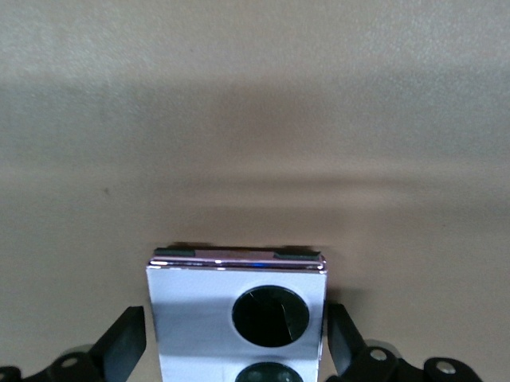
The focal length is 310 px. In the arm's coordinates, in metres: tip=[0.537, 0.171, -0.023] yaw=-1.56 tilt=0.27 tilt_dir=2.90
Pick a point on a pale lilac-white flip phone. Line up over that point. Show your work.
Pale lilac-white flip phone: at (191, 310)
Spot straight below the gripper: (238, 311)
Error right in the picture ≈ -0.015 m
Error up in the picture ≈ 0.024 m
Picture right, in the arm's axes = (cos(yaw), sin(yaw)) = (cos(-1.56), sin(-1.56)) = (0.011, -1.000)
Picture up, in the arm's axes = (-sin(yaw), cos(yaw)) = (1.000, 0.011)
Move = error right * picture right + error up * picture up = -0.015 * (0.011, -1.000) + 0.024 * (1.000, 0.011) = (0.024, 0.015) m
Target = tip + move = (0.537, 0.171) + (0.024, 0.015) = (0.561, 0.186) m
Length of the move = sqrt(0.024^2 + 0.015^2) = 0.028 m
Lined up before the move (within 0.02 m)? 0.028 >= 0.02, so no
